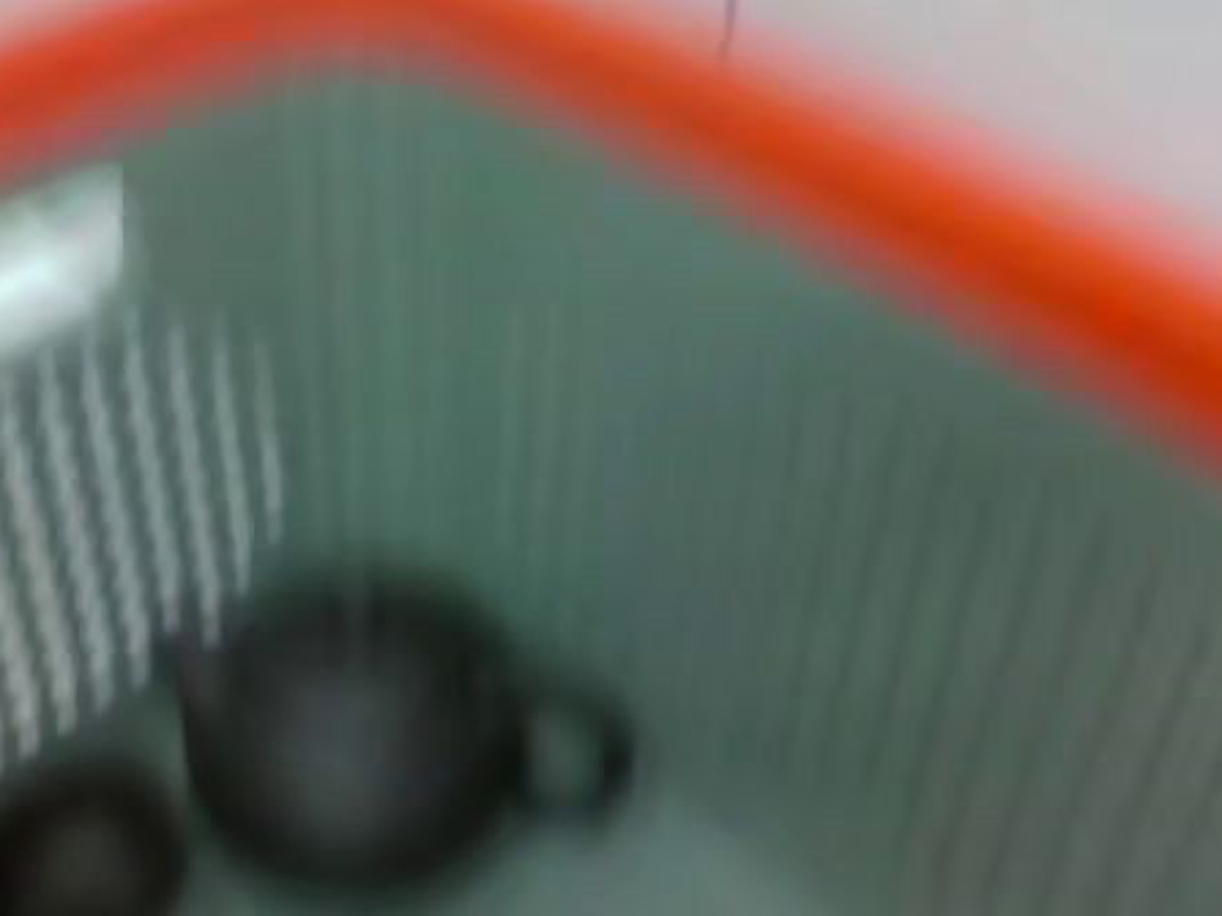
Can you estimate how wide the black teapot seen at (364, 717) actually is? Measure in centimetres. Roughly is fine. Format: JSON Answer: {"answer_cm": 9}
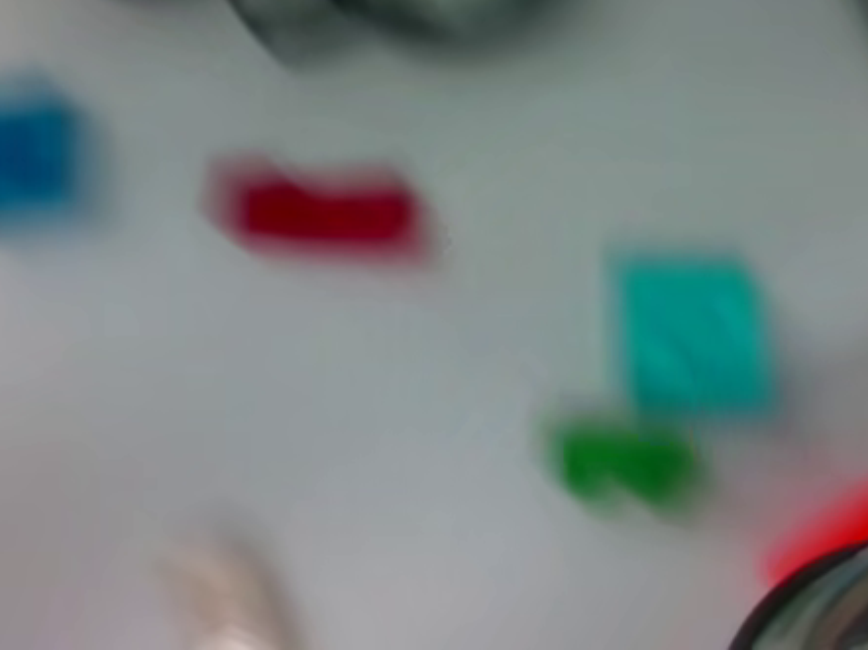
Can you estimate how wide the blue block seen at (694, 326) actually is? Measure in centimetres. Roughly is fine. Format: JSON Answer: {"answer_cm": 3}
